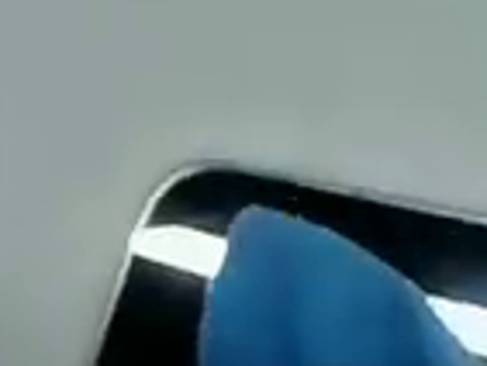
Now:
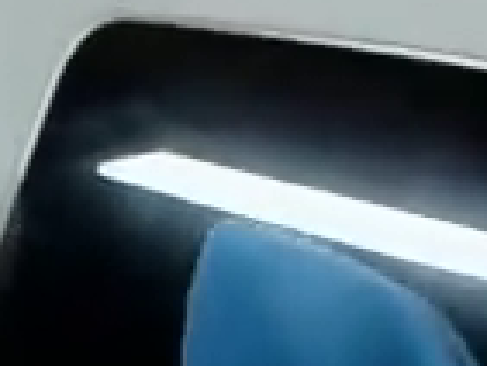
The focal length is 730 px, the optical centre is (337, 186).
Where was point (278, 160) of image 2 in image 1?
hidden
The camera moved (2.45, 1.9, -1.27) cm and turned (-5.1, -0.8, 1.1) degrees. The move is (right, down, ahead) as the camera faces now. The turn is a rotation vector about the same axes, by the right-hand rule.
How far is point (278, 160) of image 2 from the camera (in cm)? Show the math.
Same point in image 1: hidden, so can't triangulate
Depth ≈ 15.8 cm
